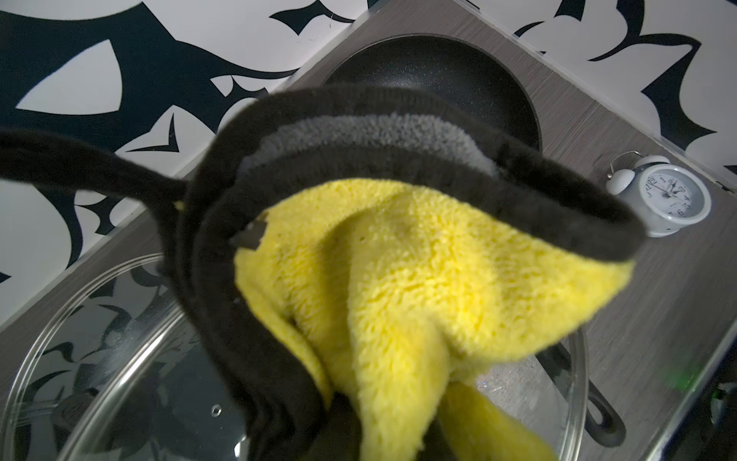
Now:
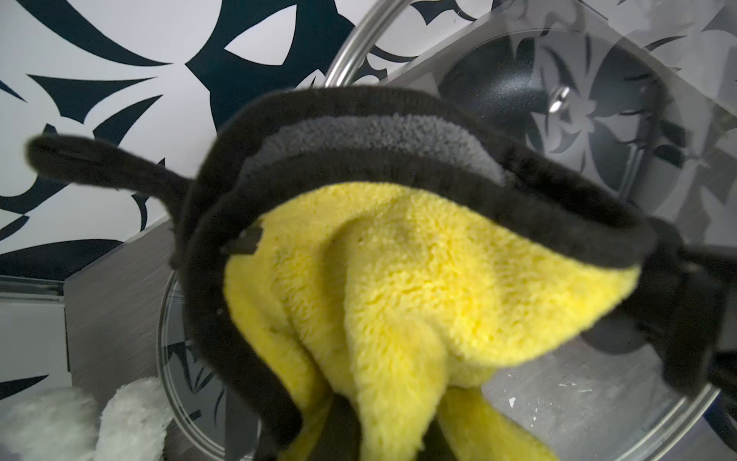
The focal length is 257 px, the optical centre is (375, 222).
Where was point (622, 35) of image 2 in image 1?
[491, 25]
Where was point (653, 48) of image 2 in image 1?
[521, 33]
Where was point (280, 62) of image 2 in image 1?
[116, 108]
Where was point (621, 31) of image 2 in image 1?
[490, 20]
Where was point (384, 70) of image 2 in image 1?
[262, 90]
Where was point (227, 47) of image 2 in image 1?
[22, 108]
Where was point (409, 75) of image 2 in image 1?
[294, 88]
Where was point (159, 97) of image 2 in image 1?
out of view
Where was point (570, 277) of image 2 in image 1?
moved
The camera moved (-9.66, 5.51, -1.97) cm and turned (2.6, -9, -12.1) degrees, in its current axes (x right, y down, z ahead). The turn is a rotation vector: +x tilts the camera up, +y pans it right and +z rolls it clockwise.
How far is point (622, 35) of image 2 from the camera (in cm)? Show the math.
Match in image 1: (491, 25)
Lens distortion: small, but non-square pixels can throw off triangulation
Depth by eye: about 49.7 cm
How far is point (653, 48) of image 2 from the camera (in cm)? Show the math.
Match in image 1: (521, 33)
Lens distortion: small, but non-square pixels can throw off triangulation
Depth by eye: about 47.0 cm
